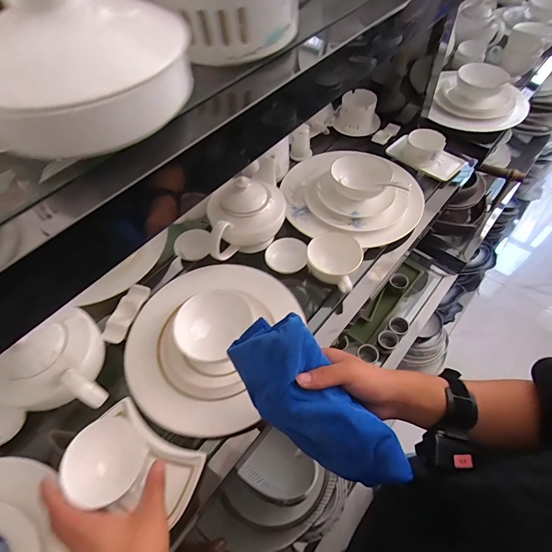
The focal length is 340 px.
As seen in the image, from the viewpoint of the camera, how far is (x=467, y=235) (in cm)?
112.8

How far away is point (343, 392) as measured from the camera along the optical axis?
1.163 ft

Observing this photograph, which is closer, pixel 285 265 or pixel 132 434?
pixel 132 434

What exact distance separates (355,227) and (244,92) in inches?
14.24

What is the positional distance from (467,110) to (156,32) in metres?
0.889

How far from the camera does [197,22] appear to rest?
0.852ft

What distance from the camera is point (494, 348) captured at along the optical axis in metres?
1.615

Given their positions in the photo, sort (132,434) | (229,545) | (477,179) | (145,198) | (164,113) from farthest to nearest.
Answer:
(477,179), (229,545), (145,198), (132,434), (164,113)

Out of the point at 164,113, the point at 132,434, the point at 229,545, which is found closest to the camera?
the point at 164,113

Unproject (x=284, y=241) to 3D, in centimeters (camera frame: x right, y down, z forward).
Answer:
(1.5, -6.1, 60.3)

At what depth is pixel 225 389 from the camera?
463 millimetres

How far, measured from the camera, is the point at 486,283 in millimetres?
1770

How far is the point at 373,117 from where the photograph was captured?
0.814m

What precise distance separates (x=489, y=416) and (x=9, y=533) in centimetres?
54.7

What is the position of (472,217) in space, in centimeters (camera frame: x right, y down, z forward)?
(63.3, -18.9, 110.9)

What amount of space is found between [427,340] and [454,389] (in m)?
0.906

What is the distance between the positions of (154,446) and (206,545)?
28.7 centimetres

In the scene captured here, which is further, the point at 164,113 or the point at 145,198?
the point at 145,198

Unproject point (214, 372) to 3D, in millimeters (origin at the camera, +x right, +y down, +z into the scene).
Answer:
(-86, 135, 481)

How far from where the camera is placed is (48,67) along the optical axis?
218 millimetres

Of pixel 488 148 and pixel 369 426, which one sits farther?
pixel 488 148

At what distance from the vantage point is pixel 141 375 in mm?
490

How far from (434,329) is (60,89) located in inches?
48.71
